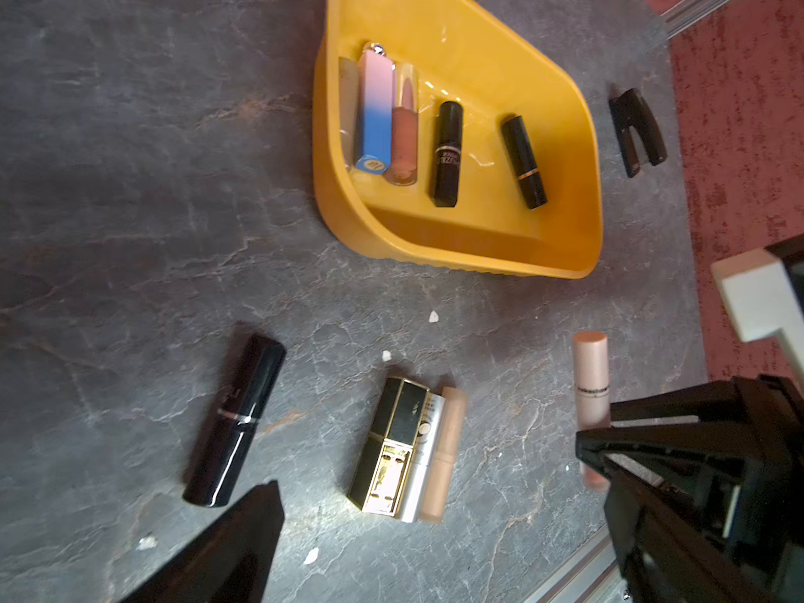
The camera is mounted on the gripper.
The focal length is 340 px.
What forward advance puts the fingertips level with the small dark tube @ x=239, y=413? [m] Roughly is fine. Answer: 0.07 m
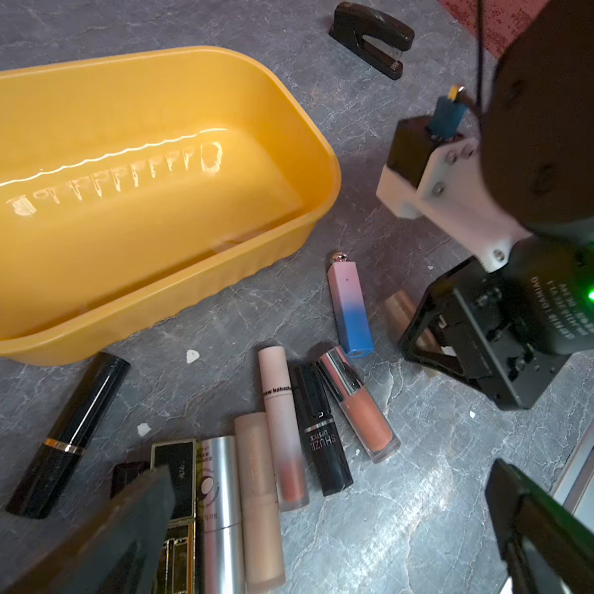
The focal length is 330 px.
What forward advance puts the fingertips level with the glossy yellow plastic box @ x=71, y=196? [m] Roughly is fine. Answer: 0.19 m
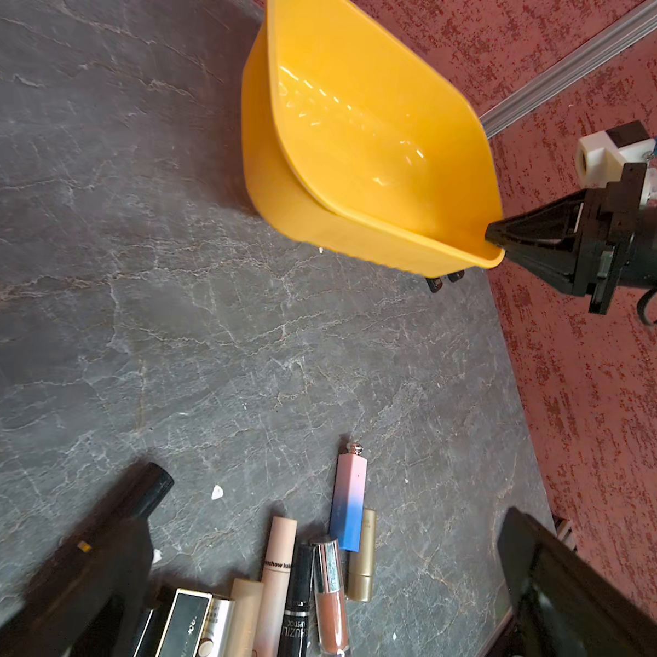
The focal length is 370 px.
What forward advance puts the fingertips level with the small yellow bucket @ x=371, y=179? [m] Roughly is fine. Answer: 0.29 m
